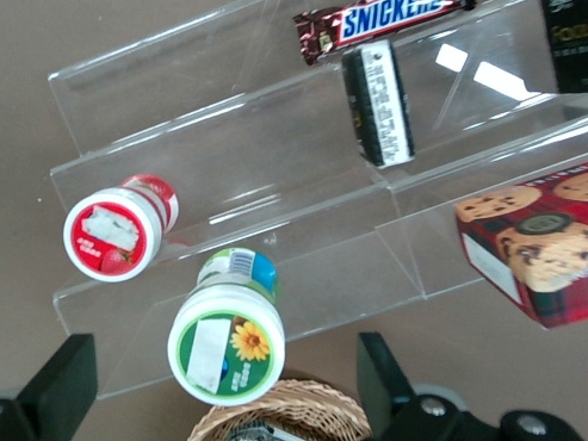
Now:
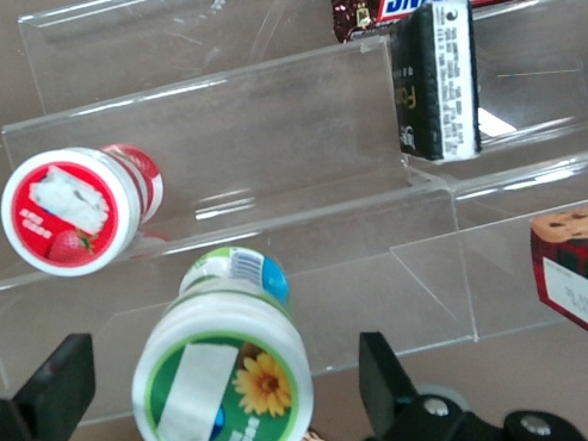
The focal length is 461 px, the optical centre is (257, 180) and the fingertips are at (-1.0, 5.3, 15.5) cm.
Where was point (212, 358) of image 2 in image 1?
[215, 327]
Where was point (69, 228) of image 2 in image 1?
[113, 248]
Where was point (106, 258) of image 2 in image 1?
[141, 266]
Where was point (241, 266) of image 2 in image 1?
[237, 262]
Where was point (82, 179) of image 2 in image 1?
[118, 212]
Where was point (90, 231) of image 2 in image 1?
[127, 249]
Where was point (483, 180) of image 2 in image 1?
[417, 178]
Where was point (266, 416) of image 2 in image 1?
[254, 361]
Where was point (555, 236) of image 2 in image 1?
[466, 217]
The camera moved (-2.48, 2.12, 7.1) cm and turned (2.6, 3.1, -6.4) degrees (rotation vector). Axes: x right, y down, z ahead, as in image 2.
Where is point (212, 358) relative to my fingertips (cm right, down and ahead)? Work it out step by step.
Match in image 1: (215, 327)
Lens distortion: small
Corrected for the turn = (215, 327) rotated by (-2.6, -3.1, 6.4) degrees = (171, 344)
Shift in x = 171 - 212 = -41 px
Pixels from centre = 171 - 257 = -86 px
Depth = (focal length · move right - pixels from centre · move ahead) / shift = (461 · (-2.48) - (-86) · 7.1) / (-41) = (-1143.28 - (-610.6)) / (-41) = -532.68 / (-41) = 13.0 cm
Right of the camera = (x - centre x) · depth / focal length = (212 - 257) · 13.0 / 461 = -1.3 cm
Down from the camera = (y - centre y) · depth / focal length = (358 - 180) · 13.0 / 461 = 5.0 cm
Offset = (right, down, depth) - fingertips = (-1.3, 5.0, 13.0) - (-1.0, 5.3, 15.5) = (-0.3, -0.3, -2.5) cm
Between the fingers? maybe
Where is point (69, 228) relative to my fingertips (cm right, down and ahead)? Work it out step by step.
Match in image 1: (113, 248)
Lens distortion: small
Corrected for the turn = (113, 248) rotated by (-2.6, -3.1, 6.4) degrees = (76, 253)
Shift in y = 253 - 228 = 25 px
Pixels from centre = 253 - 180 = 73 px
Depth = (focal length · move down - pixels from centre · move ahead) / shift = (461 · 2.12 - 73 · 7.1) / 25 = (977.32 - 518.3) / 25 = 459.02 / 25 = 18.4 cm
Right of the camera = (x - centre x) · depth / focal length = (69 - 257) · 18.4 / 461 = -7.5 cm
Down from the camera = (y - centre y) · depth / focal length = (228 - 180) · 18.4 / 461 = 1.9 cm
Offset = (right, down, depth) - fingertips = (-7.5, 1.9, 18.4) - (-1.0, 5.3, 15.5) = (-6.5, -3.4, 2.9) cm
Between the fingers? no
